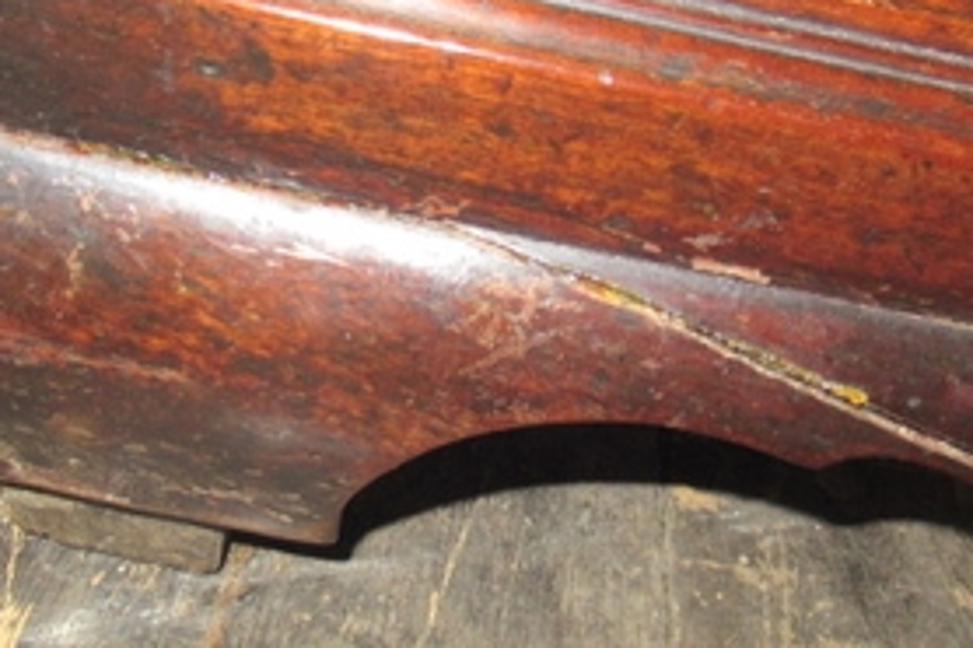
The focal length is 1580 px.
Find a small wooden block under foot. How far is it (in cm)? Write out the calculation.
Position in the image: (113, 530)
Endpoints: (1, 502), (222, 555)
Size in the image = √((222 − 1)² + (555 − 502)²) = 227 px
Actual size ≈ 4.3 cm
Distance = focal length × actual size / size in the image = 1580 × 4.3 / 227 = 29.9 cm
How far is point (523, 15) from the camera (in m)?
0.236
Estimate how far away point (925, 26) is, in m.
0.240
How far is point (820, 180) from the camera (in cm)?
24.2
